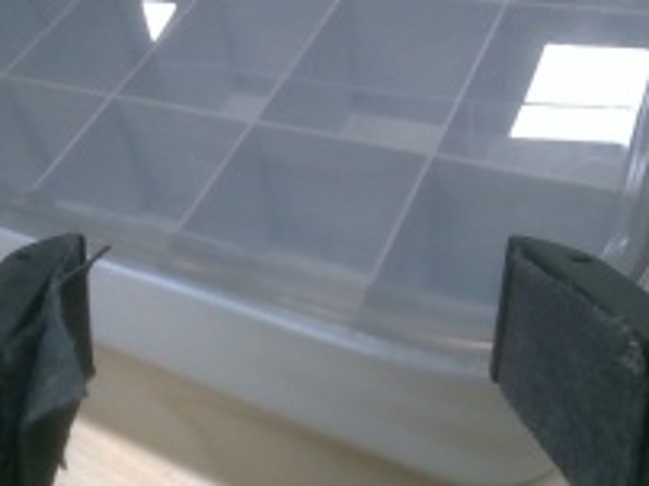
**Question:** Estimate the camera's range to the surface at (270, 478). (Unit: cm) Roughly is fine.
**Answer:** 22 cm

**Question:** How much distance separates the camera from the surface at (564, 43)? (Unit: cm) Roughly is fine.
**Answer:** 24 cm

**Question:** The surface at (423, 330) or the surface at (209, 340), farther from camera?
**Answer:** the surface at (209, 340)

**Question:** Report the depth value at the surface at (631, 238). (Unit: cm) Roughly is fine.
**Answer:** 17 cm

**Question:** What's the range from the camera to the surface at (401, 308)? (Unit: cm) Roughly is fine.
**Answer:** 16 cm

